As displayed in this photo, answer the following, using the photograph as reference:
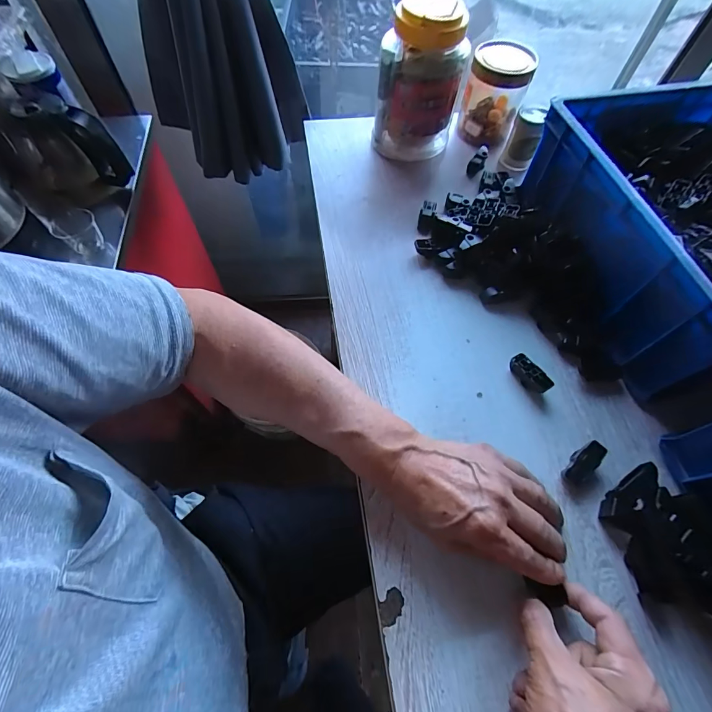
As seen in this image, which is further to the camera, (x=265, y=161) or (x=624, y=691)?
(x=265, y=161)

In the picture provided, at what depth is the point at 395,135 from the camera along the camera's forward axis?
1.767 ft

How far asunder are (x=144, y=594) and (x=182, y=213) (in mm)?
745

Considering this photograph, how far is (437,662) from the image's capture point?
28.7 centimetres

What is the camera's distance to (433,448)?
0.32 m

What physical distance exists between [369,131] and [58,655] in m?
0.67

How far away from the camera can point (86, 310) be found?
0.795ft

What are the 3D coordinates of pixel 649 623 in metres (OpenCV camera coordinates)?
(0.237, 0.216, 0.301)

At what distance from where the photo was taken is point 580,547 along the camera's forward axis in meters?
0.33

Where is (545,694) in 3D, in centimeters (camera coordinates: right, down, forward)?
(11.8, 21.0, 23.2)

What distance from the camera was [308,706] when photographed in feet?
2.22

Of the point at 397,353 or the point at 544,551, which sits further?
the point at 397,353

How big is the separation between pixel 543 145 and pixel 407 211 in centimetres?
18.0

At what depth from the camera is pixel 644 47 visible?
725 millimetres

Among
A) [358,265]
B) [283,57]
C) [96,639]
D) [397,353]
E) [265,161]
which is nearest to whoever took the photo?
[96,639]

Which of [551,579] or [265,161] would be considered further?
[265,161]

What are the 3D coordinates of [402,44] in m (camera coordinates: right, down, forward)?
(0.057, -0.377, 0.453)

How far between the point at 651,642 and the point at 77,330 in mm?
480

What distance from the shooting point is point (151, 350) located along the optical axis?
273mm

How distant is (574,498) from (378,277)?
31.0 centimetres

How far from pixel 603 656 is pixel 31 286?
427mm

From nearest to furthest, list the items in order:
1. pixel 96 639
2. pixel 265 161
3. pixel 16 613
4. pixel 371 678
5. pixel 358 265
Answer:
pixel 16 613
pixel 96 639
pixel 358 265
pixel 265 161
pixel 371 678

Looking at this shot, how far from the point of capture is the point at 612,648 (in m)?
0.25
